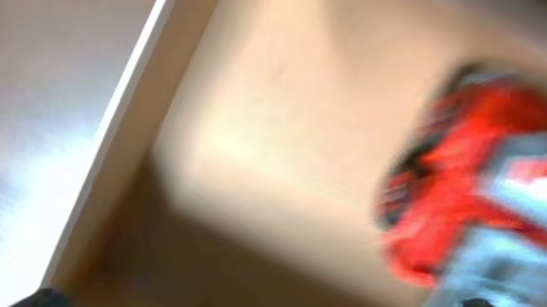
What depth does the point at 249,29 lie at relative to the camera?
24.4 centimetres

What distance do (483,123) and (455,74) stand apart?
0.055 meters

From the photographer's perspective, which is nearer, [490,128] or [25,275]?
[490,128]

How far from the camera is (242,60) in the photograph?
247 mm

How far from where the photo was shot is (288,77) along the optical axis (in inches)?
9.79

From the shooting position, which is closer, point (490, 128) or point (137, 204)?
point (490, 128)

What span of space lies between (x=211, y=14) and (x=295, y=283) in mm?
147

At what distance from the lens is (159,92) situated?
0.244m

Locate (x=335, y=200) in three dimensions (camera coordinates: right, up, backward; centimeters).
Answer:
(3.2, -2.4, -26.2)

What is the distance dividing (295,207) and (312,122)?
0.046 m

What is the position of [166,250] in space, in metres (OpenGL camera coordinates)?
(-0.058, -0.052, -0.267)

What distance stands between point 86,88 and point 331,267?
0.158 meters

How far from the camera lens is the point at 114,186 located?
24.1 centimetres

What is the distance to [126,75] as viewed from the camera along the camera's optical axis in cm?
24.6

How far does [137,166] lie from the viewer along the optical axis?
0.254m

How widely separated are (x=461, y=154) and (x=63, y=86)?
191 mm

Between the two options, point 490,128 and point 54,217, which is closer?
point 490,128

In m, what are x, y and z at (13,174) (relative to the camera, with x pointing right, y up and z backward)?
(-0.138, -0.011, -0.259)

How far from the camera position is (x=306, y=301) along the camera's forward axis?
27.4 cm

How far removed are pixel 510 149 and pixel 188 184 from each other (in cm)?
15.2

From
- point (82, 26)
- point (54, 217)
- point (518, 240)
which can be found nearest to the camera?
point (518, 240)

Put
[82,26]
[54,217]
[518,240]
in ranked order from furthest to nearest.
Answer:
[54,217]
[82,26]
[518,240]

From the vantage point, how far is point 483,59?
24.8cm
